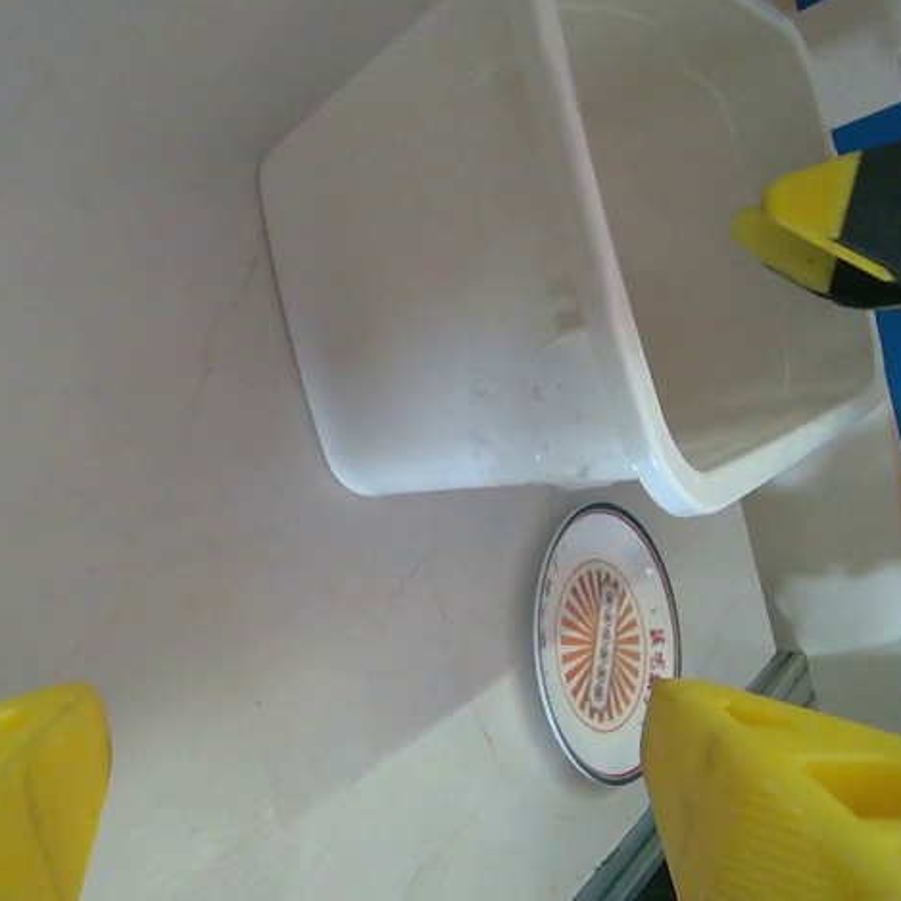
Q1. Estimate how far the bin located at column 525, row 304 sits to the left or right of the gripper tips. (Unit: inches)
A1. About 2.1 in to the right.

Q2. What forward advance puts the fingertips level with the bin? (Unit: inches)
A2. Around 7.3 in forward.

